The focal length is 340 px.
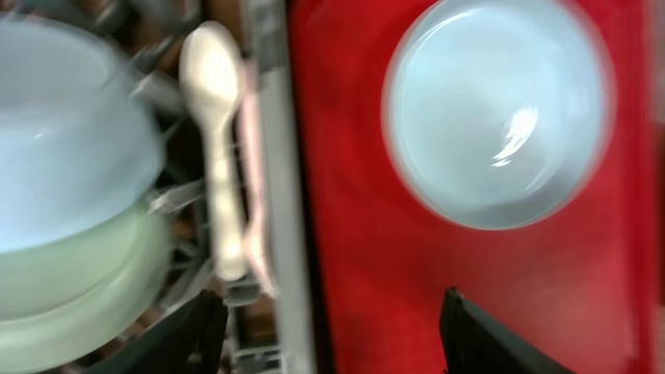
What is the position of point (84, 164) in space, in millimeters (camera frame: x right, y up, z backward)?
(-102, 9, -137)

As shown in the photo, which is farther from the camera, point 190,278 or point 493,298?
point 493,298

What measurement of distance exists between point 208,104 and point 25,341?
0.450 ft

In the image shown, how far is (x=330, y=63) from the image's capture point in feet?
0.797

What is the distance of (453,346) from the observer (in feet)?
0.278

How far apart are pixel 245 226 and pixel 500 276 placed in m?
0.215

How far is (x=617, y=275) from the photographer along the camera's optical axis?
0.302 metres

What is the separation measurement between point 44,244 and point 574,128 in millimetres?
348

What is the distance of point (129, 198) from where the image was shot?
0.495ft

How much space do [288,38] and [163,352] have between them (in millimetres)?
220

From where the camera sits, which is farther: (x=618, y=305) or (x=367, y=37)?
(x=618, y=305)

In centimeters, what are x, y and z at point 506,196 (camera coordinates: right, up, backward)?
(13.9, -0.7, -26.9)

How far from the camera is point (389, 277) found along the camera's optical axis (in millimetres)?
268

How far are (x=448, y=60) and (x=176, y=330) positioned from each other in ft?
0.827

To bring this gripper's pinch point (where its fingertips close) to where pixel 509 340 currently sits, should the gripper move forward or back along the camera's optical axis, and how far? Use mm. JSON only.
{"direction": "back", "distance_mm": 30}

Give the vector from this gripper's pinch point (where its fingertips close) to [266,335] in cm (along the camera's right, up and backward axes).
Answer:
(-4.8, -7.4, -14.9)

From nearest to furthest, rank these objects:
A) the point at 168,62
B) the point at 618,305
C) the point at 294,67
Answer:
1. the point at 168,62
2. the point at 294,67
3. the point at 618,305

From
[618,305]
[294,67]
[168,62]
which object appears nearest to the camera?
[168,62]

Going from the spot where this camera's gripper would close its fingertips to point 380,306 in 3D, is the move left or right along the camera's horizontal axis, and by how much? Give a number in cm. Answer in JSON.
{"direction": "right", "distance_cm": 3.9}

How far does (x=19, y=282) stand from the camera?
125mm

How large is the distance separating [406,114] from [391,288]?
137 millimetres

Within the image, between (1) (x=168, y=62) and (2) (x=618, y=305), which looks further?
(2) (x=618, y=305)

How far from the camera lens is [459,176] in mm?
265

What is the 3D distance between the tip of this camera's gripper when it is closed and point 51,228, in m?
0.112

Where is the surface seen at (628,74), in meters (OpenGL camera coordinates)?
(0.250, 0.096, -0.283)

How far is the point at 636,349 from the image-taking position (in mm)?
314

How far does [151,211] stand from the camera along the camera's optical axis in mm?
160
